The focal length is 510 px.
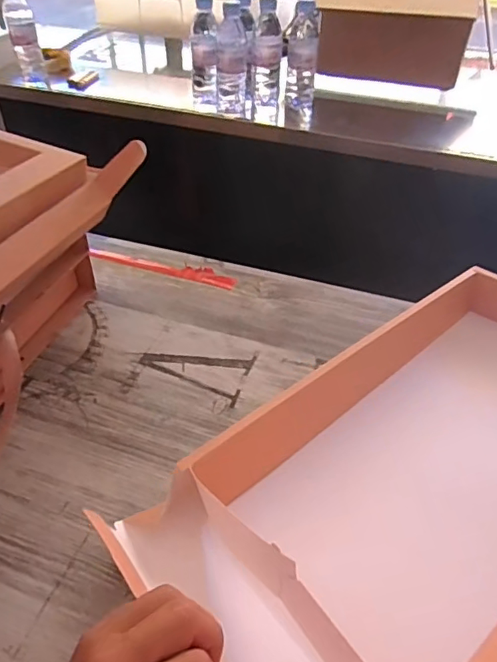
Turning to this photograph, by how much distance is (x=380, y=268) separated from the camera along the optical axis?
1135 mm

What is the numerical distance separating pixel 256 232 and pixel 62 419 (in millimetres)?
849

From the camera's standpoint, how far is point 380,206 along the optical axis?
1.086 metres

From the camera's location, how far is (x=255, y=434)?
48.8 centimetres

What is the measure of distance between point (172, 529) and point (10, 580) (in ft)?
0.472

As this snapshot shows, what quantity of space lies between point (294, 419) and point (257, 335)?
17.3 cm

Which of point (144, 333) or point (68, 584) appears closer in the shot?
point (68, 584)

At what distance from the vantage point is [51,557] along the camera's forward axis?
0.452 meters

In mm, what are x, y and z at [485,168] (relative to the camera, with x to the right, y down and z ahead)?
(421, -288, 914)

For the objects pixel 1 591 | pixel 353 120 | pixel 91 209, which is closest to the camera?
pixel 1 591

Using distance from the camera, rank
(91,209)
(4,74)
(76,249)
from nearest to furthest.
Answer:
1. (91,209)
2. (76,249)
3. (4,74)

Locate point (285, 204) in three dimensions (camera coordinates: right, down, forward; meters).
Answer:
(0.090, -0.307, 1.241)

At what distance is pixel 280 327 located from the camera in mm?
677

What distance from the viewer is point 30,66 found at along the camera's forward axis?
1.139 meters

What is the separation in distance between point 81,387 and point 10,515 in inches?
6.46

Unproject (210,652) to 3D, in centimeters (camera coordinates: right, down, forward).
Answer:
(-2.2, 18.5, 29.1)

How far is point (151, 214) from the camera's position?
141.7 centimetres

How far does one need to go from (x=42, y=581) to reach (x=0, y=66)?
45.12 inches

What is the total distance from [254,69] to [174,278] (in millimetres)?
519

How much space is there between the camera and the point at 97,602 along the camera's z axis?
424 millimetres

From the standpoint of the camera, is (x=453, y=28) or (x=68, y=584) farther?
(x=453, y=28)

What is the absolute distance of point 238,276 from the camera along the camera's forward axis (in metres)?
0.766
